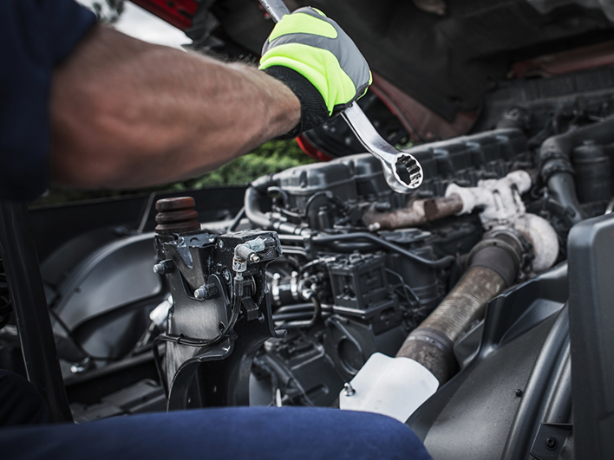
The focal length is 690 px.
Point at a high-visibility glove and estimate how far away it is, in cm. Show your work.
Position in the image: (315, 66)
Edge pixels: (289, 14), (339, 111)
Span in the image = √((339 − 289)² + (111 − 14)²) = 109 px
Real span ≈ 11.2 cm
Distance = focal length × real span ÷ span in the image = 690 × 11.2 ÷ 109 = 70.9 cm
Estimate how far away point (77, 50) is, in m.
0.540
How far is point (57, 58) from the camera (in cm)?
53.0
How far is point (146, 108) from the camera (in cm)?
55.5
